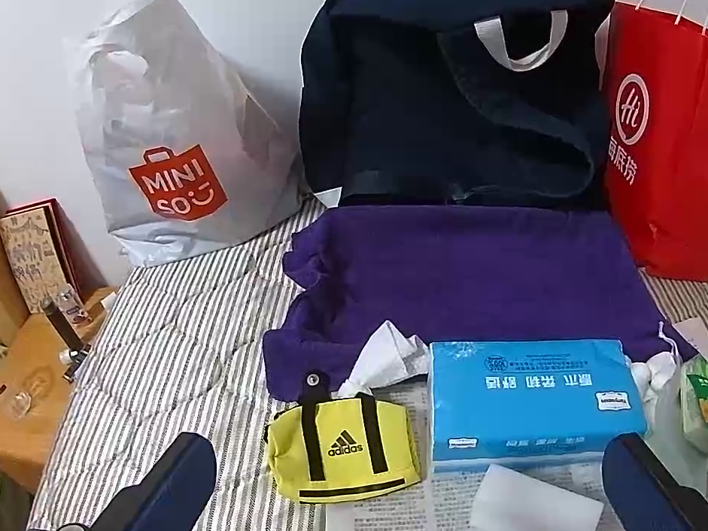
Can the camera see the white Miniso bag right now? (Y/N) Y
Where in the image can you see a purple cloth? [471, 279]
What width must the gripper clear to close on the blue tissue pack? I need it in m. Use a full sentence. The blue tissue pack is approximately 0.092 meters in width.
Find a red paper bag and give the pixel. [682, 144]
